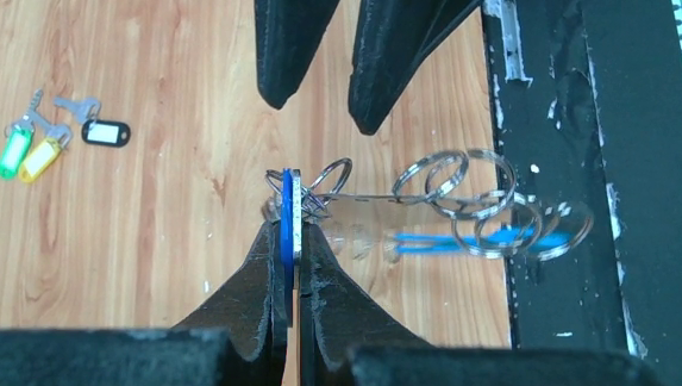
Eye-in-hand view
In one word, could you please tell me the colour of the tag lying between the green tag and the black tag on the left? Yellow
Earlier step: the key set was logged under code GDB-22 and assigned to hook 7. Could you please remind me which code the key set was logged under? GDB-22
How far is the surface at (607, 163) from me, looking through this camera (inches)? Approximately 13.6 inches.
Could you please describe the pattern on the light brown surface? It has a streaky wood-grain pattern.
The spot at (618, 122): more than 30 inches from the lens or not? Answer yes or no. No.
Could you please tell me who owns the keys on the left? I can't tell from the photo.
